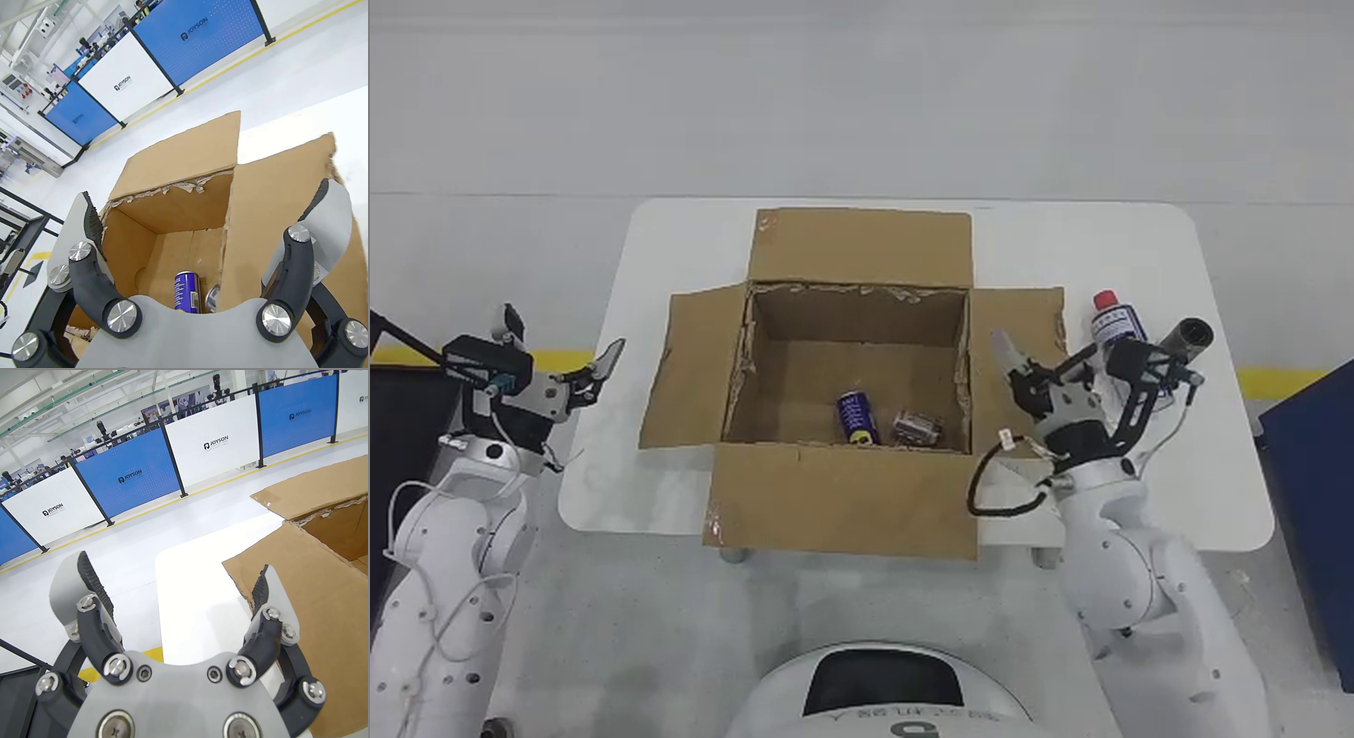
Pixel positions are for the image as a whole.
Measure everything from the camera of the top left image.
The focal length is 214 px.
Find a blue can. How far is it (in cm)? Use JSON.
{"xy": [188, 290], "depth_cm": 35.7}
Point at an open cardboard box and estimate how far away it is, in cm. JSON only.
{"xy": [280, 177], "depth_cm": 24.2}
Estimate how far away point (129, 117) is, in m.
3.978
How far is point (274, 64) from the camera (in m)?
2.223
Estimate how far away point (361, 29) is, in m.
1.735
